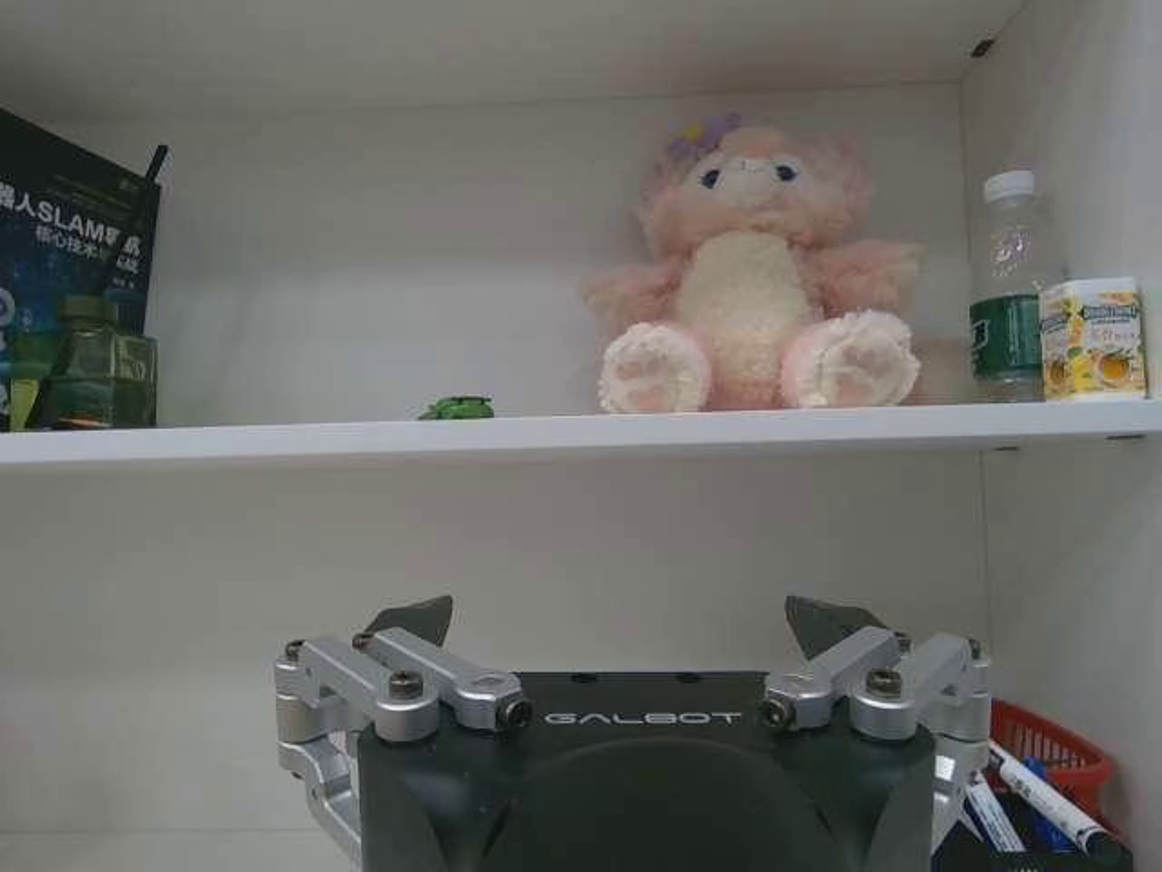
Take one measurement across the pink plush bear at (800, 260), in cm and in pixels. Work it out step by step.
Real span ≈ 21.0 cm
Endpoints: (631, 266), (918, 257)
Apparent span = sqrt((918 - 631)^2 + (266 - 257)^2) = 287 px
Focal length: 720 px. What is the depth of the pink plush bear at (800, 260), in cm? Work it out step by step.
Depth = focal length * real span / apparent span = 720 * 21.0 / 287 = 52.7 cm
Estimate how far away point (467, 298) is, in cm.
66.5
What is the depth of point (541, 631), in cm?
64.7
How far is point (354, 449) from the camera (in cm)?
42.0
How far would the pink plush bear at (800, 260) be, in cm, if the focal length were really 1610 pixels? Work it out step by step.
Depth = focal length * real span / apparent span = 1610 * 21.0 / 287 = 117.8 cm
